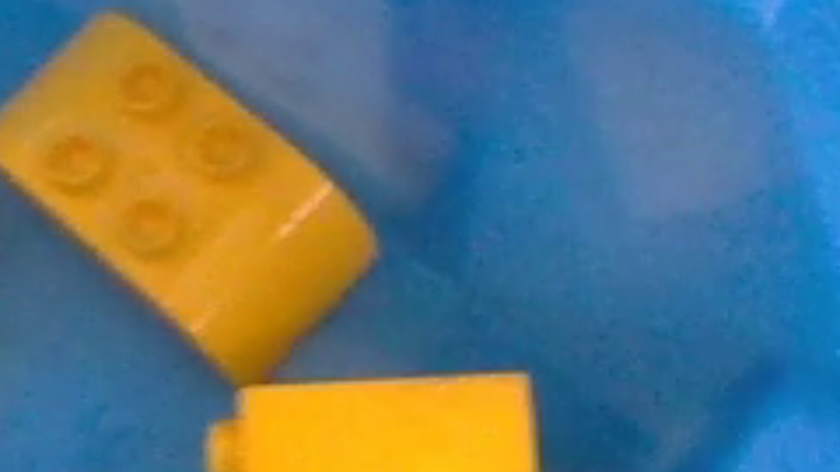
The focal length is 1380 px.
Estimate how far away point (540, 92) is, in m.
0.15
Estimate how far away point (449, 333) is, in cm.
21.7
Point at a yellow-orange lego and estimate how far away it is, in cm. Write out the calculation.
Pixel: (229, 232)
Edge pixels: (47, 68), (322, 317)
Span in pixels = √((322 − 47)² + (317 − 68)²) = 371 px
Physical span ≈ 6.0 cm
Depth = focal length × physical span / span in pixels = 1380 × 6.0 / 371 = 22.3 cm
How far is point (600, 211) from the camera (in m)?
0.16
